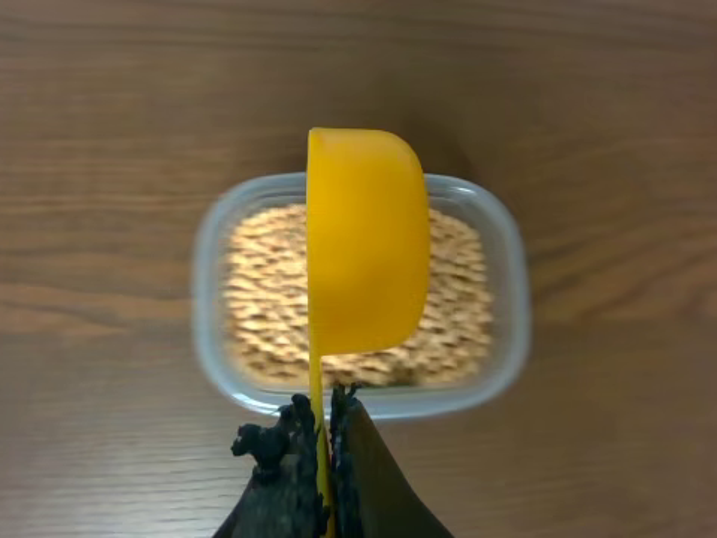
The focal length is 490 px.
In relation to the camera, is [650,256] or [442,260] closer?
[442,260]

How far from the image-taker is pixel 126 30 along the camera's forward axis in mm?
315

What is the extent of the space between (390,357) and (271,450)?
177 mm

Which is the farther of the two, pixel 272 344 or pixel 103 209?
pixel 103 209

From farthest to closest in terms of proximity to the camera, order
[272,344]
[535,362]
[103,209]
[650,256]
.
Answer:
[650,256], [535,362], [103,209], [272,344]

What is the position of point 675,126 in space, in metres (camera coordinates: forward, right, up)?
(0.364, 0.223, 0.101)

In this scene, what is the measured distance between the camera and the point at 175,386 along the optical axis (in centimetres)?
28.4

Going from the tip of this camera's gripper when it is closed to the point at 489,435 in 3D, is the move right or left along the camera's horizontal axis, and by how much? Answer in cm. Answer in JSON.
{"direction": "right", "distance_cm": 8.9}

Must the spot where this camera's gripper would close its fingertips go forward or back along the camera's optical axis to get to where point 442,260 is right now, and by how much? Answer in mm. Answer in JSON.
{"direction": "forward", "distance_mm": 173}

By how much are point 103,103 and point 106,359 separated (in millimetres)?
168

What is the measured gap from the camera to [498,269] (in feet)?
0.84

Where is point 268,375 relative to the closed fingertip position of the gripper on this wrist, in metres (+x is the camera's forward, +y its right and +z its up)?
(0.143, -0.035, -0.019)

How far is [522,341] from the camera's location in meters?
0.24

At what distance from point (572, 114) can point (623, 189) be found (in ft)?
0.20

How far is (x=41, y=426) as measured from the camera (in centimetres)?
26.9

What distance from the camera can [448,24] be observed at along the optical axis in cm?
35.3

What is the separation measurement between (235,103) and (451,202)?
0.16m

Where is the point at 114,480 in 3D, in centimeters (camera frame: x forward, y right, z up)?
(27.1, -14.4, -12.4)

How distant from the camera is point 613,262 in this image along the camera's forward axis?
339mm

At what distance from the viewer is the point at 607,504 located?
31.1 centimetres

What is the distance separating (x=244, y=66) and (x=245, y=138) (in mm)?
52

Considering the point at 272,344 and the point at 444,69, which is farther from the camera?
the point at 444,69

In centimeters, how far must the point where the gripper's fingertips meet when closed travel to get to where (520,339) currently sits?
17.3

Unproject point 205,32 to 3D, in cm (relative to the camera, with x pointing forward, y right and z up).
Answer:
(32.3, -10.6, 16.4)

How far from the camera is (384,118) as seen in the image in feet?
1.09

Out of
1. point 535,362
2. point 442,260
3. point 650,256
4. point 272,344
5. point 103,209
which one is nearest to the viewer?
point 272,344

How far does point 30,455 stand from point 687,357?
414 millimetres
